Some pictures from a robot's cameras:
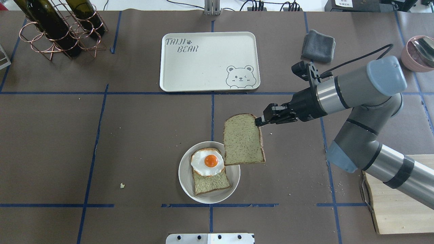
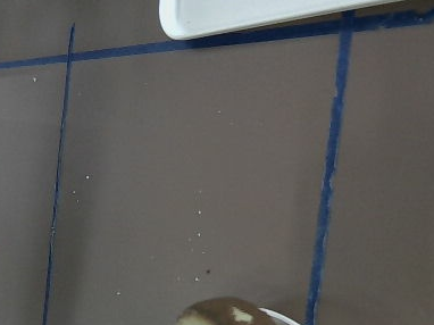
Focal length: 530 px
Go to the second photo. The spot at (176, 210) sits 0.478 m from the camera.
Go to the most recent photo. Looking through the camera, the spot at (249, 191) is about 0.411 m away.
